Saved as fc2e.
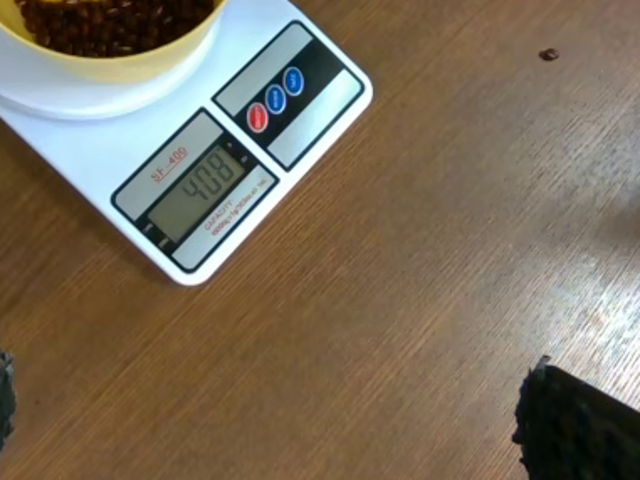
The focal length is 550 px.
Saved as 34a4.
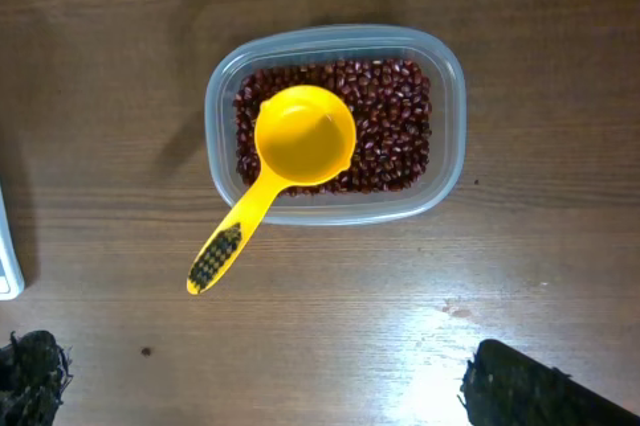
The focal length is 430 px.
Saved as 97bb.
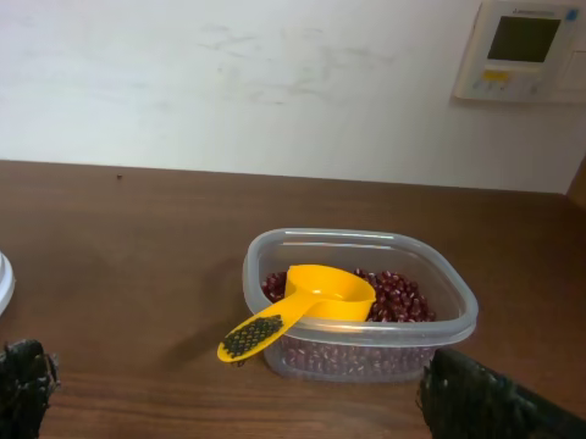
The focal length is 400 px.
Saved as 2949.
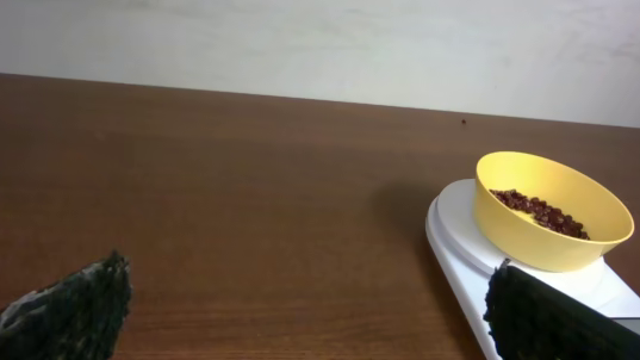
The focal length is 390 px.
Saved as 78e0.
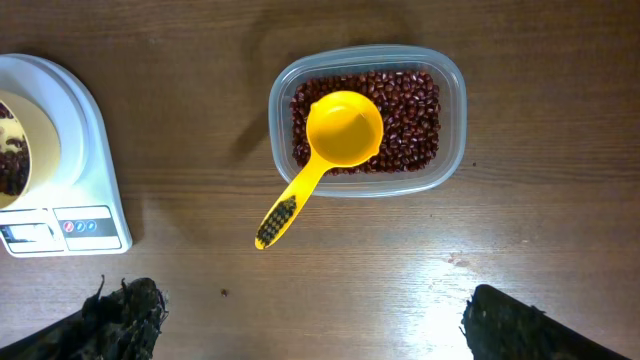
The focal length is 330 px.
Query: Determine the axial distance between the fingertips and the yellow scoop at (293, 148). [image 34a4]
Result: 7.6 in
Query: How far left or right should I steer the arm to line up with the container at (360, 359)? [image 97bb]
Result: right by 3.2 in
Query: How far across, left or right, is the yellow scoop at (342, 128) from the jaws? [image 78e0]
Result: right by 0.8 in
